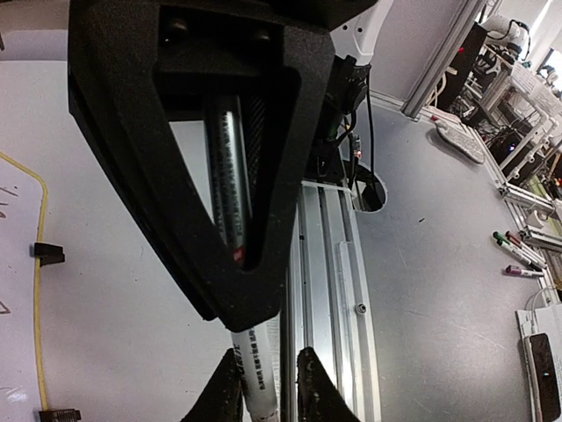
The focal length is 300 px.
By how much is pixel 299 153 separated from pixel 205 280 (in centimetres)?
3.6

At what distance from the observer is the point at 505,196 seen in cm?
52.7

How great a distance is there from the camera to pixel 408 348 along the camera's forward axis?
0.927ft

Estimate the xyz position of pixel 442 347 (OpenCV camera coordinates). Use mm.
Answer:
(201, 170, 291)

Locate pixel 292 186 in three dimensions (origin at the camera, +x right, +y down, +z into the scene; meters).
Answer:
(0.005, -0.004, 0.070)

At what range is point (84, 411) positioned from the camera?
17.9 centimetres

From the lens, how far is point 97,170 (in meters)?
0.329

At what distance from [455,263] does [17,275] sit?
52.7 centimetres

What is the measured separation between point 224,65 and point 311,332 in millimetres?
266

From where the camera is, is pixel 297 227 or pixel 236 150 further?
pixel 297 227

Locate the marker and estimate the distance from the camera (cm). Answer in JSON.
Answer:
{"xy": [255, 374], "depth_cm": 7.3}

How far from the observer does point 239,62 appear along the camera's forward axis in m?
0.062

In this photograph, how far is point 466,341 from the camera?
30.3 centimetres

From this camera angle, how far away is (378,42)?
1.647ft

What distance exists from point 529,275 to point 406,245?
1.013 ft

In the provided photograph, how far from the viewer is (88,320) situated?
0.229m

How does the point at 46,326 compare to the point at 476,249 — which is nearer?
the point at 46,326
